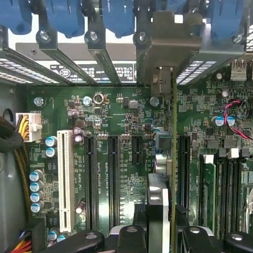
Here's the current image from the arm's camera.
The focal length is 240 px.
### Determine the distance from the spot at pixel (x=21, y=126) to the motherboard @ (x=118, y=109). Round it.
~8 centimeters

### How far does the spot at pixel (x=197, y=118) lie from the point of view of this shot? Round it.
I'd say 21 centimeters.

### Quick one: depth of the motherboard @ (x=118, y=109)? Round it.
The camera is 21 centimeters from the motherboard @ (x=118, y=109).

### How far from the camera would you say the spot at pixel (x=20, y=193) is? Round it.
It's roughly 21 centimeters from the lens.

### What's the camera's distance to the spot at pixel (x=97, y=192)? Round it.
That's 21 centimeters.

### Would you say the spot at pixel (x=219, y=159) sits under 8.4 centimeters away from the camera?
no

